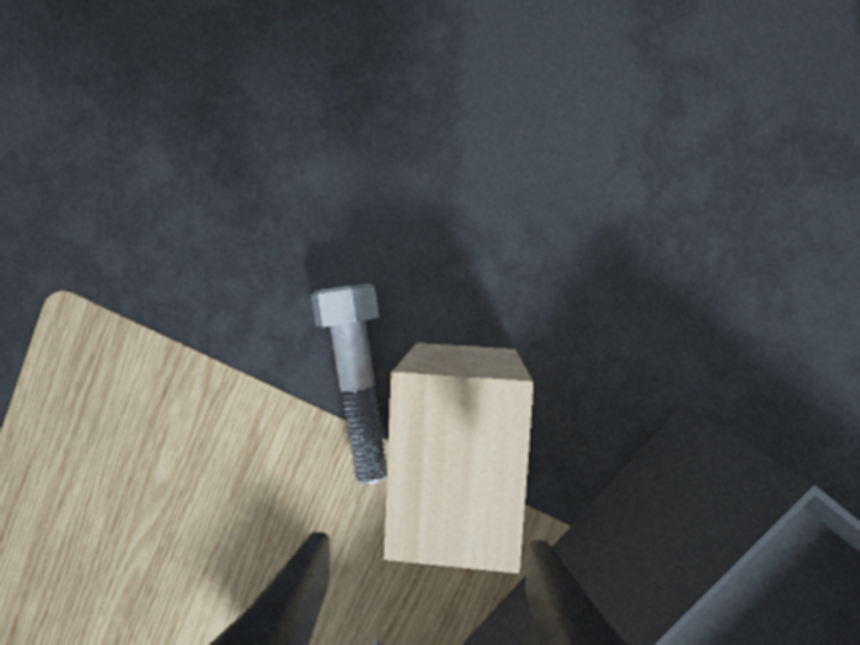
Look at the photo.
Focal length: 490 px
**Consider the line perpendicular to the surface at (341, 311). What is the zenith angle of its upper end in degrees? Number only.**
0

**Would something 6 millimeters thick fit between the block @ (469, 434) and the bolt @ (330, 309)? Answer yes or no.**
yes

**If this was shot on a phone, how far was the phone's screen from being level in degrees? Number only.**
8

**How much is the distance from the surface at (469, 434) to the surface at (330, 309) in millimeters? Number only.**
82

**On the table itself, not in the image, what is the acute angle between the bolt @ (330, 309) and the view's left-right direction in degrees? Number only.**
82

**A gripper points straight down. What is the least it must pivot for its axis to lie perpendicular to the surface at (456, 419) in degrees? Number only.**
0

